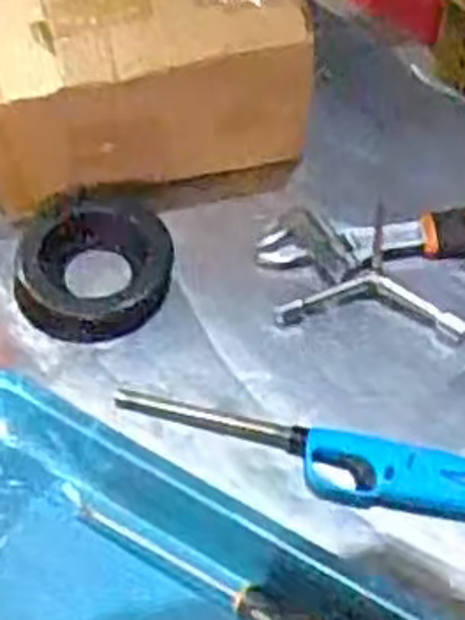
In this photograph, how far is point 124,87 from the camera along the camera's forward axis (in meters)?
0.781

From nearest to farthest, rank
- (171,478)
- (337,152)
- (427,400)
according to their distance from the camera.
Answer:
(171,478)
(427,400)
(337,152)

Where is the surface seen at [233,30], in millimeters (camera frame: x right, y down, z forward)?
(1, -188, 775)

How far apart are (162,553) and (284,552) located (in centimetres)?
8.7

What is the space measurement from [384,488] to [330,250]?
0.644ft

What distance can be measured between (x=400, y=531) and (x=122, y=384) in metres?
0.213

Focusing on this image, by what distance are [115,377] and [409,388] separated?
0.202 metres

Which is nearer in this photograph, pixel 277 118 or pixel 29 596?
pixel 29 596

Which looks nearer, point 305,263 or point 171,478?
point 171,478

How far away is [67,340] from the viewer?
0.788 metres

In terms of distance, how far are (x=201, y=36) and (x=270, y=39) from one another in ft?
0.155

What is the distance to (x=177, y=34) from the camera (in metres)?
0.795

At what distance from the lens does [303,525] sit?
70.5 cm

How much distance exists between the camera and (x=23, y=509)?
0.716 meters

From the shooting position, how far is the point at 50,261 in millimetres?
819

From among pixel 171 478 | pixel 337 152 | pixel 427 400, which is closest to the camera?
pixel 171 478

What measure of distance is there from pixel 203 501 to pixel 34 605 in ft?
0.406

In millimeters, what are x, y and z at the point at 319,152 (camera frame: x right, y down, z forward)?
(67, -120, 873)

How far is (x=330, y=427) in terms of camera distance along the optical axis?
74.1 centimetres

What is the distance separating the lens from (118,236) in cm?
83.3

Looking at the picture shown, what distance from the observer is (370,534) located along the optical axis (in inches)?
27.71

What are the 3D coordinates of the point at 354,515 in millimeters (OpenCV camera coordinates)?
(78, 131, 712)

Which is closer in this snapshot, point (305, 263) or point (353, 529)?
point (353, 529)
